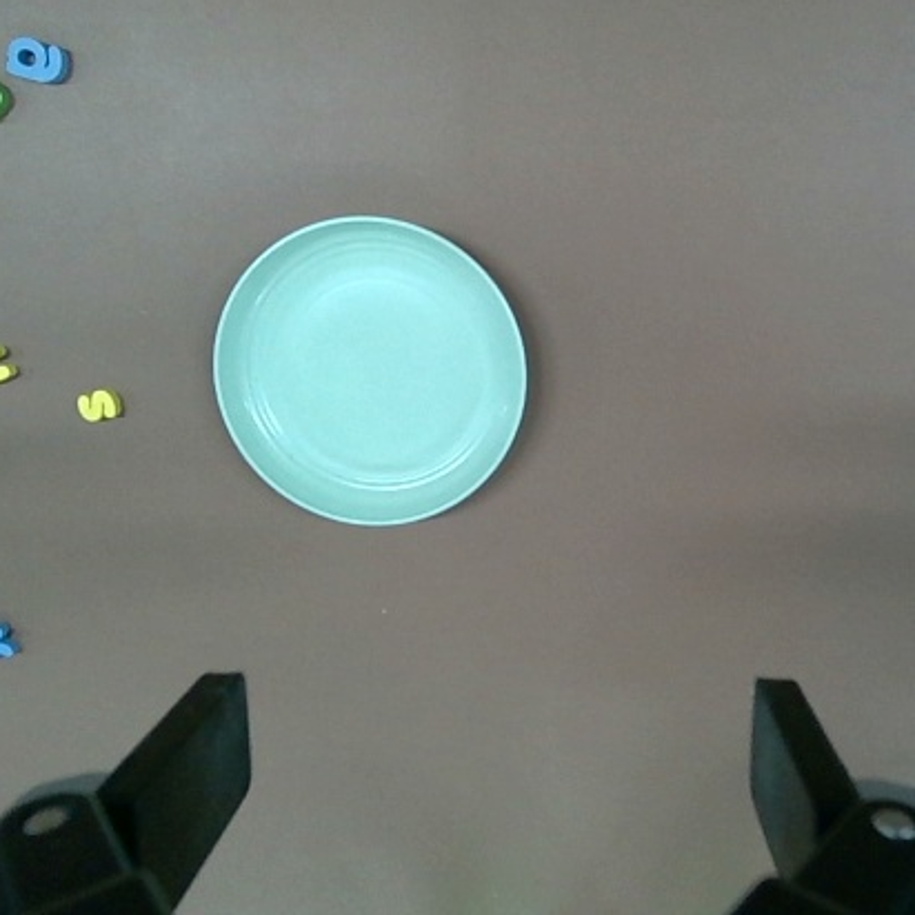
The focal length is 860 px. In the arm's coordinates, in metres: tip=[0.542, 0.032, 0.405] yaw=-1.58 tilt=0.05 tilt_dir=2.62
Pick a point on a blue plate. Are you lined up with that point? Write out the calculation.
Blue plate: pixel (369, 354)
Going straight down, the gripper lands at: (558, 376)
Gap right in the image ≈ -0.123 m
Gap up in the image ≈ 0.017 m
Image right, in the arm's axes = (cos(yaw), sin(yaw)) = (cos(-1.58), sin(-1.58)) = (-0.009, -1.000)
Image up, in the arm's axes = (-sin(yaw), cos(yaw)) = (1.000, -0.009)
Move = gap right * image right + gap up * image up = -0.123 * (-0.009, -1.000) + 0.017 * (1.000, -0.009) = (0.018, 0.123) m
Goal = tip + move = (0.542, 0.032) + (0.018, 0.123) = (0.560, 0.155) m
Length of the move = sqrt(0.018^2 + 0.123^2) = 0.124 m
Lined up (within 0.02 m)? 0.124 >= 0.02, so no
